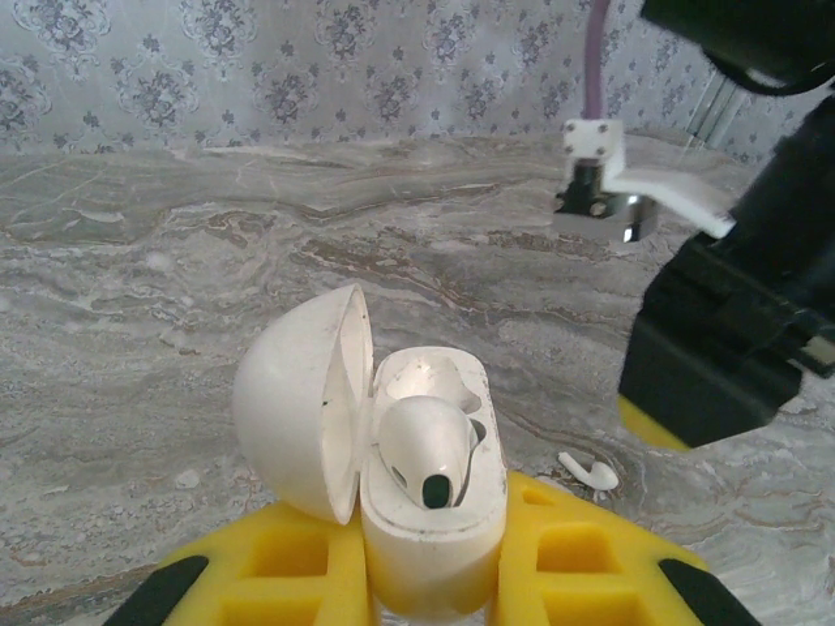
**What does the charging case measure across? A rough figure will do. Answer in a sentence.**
The span of the charging case from edge to edge is 44 mm.

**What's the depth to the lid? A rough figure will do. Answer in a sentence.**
Looking through the camera, the lid is about 65 mm away.

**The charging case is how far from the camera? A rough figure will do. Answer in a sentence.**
As far as I can tell, the charging case is 63 mm from the camera.

